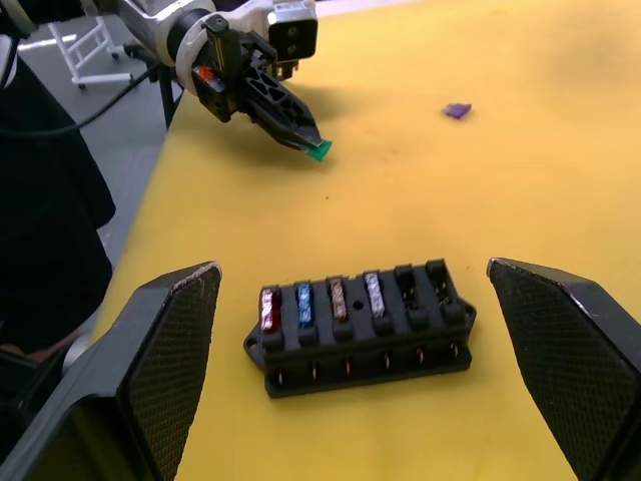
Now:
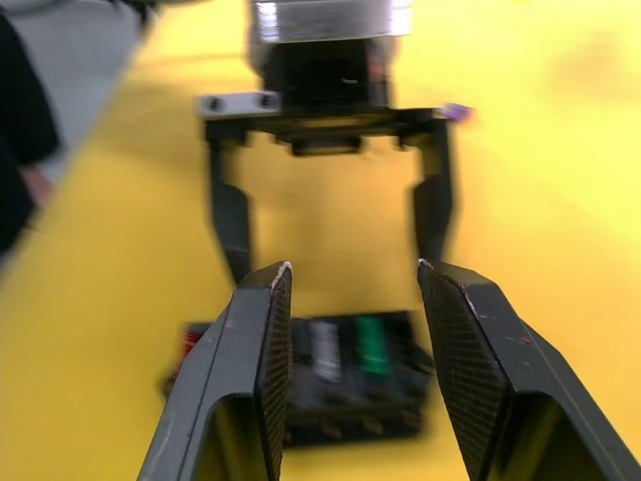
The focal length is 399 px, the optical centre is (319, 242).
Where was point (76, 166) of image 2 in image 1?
[148, 203]
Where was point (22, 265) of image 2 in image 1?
[120, 280]
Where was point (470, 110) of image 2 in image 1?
[468, 109]
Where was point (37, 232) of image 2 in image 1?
[127, 255]
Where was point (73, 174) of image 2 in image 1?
[147, 209]
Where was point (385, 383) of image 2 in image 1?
[426, 314]
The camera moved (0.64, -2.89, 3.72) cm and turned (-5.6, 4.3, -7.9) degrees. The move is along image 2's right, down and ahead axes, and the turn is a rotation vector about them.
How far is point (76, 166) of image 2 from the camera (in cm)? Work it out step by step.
In image 1: (148, 203)
Lens distortion: small
With the camera's turn undone = (148, 203) rotated by (5.6, -4.3, 7.9) degrees = (118, 134)
Shift in x = 118 − 76 = 42 px
Pixels from centre = 118 − 319 = -201 px
Depth = (focal length × move right − pixels from centre × move ahead) ÷ shift = (399 × 0.64 − (-201) × 3.72) ÷ 42 = (255.36 − (-747.72)) ÷ 42 = 1003.08 ÷ 42 = 23.9 cm
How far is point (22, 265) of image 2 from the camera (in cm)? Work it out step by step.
In image 1: (120, 280)
Lens distortion: small
With the camera's turn undone = (120, 280) rotated by (5.6, -4.3, 7.9) degrees = (81, 211)
Shift in x = 81 − 22 = 59 px
Pixels from centre = 81 − 319 = -238 px
Depth = (focal length × move right − pixels from centre × move ahead) ÷ shift = (399 × 0.64 − (-238) × 3.72) ÷ 59 = (255.36 − (-885.36)) ÷ 59 = 1140.72 ÷ 59 = 19.3 cm
